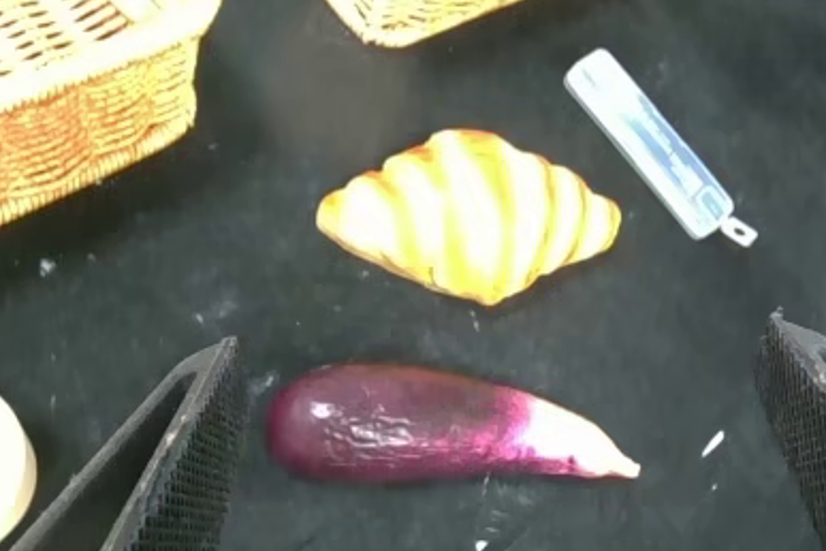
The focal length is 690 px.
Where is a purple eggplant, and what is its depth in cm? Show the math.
Pixel: (440, 428)
Edge pixels: (453, 374), (453, 477)
Size in the image = 477 - 374 = 103 px
True size ≈ 4.0 cm
Distance = focal length × true size / size in the image = 690 × 4.0 / 103 = 26.8 cm
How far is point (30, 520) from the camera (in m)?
0.228
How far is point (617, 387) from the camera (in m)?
0.349
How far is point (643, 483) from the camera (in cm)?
33.7
